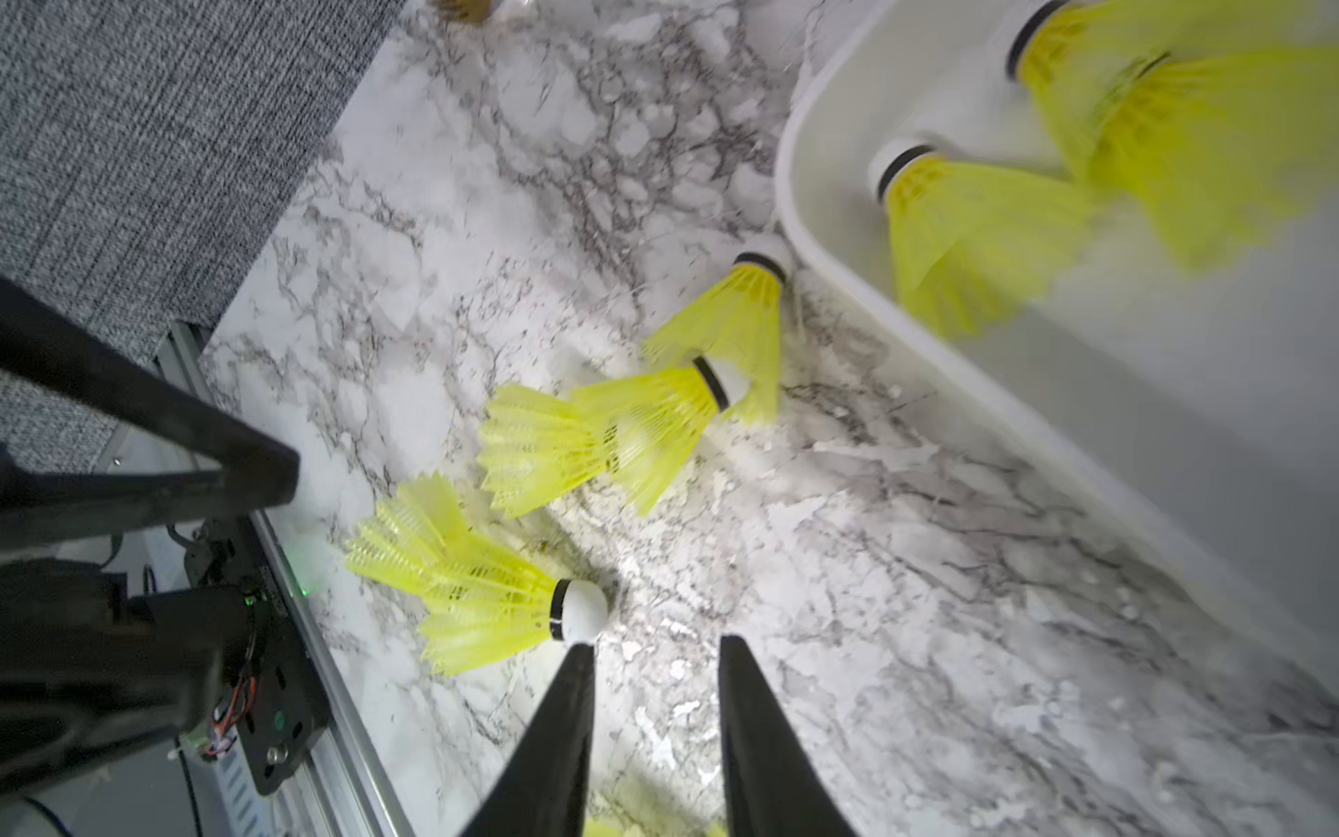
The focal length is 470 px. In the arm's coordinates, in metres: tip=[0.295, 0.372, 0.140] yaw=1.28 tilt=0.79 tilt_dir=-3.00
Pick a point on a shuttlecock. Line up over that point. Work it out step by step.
Shuttlecock: pixel (495, 602)
Going straight down, the gripper lands at: (765, 595)
Offset right in the image ≈ -0.118 m
Offset up in the image ≈ -0.005 m
Image right, in the arm's axes = (cos(yaw), sin(yaw)) = (cos(1.28), sin(1.28)) = (0.287, 0.958)
Image up, in the arm's axes = (-sin(yaw), cos(yaw)) = (-0.958, 0.287)
Move = offset right × image right + offset up × image up = -0.118 × (0.287, 0.958) + (-0.005) × (-0.958, 0.287) = (-0.029, -0.114) m
Goal = tip + move = (0.295, 0.372) + (-0.029, -0.114) = (0.266, 0.258) m
Distance to move = √((-0.029)² + (-0.114)²) = 0.118 m
Lined up already (within 0.02 m)? 0.118 ≥ 0.02, so no
